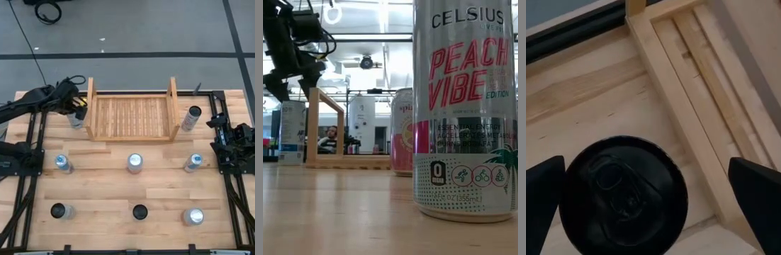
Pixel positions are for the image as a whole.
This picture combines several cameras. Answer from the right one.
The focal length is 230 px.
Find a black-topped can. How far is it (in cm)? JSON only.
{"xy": [624, 196], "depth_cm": 9.6}
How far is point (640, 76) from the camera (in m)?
0.264
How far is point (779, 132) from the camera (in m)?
0.257
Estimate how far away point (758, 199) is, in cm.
8.7
